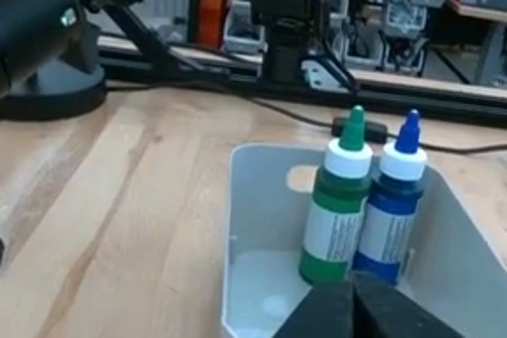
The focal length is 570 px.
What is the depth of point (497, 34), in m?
2.349
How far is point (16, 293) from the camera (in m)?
0.336
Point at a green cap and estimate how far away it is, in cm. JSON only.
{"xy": [351, 141], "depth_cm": 33.3}
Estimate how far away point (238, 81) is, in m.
0.683
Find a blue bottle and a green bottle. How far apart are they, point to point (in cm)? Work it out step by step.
Blue bottle: at (398, 183), depth: about 34.3 cm
Green bottle: at (344, 182), depth: about 33.5 cm
Offset in the image plane: about 3.3 cm
Depth offset = 34.3 - 33.5 = 0.8 cm
Straight-line distance = sqrt(offset in the image plane^2 + depth offset^2) = sqrt(3.3^2 + 0.8^2) = 3.4 cm
